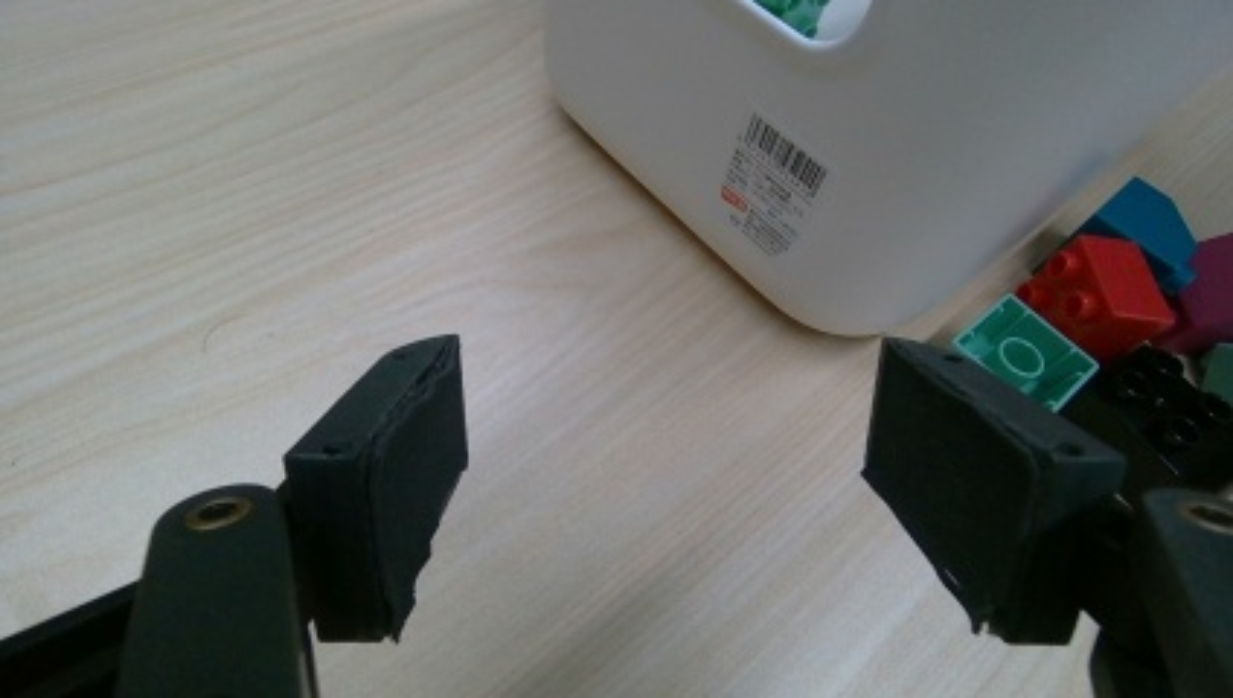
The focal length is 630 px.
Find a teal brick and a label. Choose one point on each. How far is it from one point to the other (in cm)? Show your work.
Teal brick: pixel (1013, 341), depth ≈ 18.2 cm
Label: pixel (772, 181), depth ≈ 16.3 cm
Offset across the image ≈ 8.6 cm
Depth offset = 18.2 − 16.3 = 1.9 cm
Total distance = √(offset across the image² + depth offset²) = √(8.6² + 1.9²) = 8.8 cm
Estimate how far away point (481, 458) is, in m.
0.169
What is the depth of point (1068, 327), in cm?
19.1
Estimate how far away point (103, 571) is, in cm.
14.5
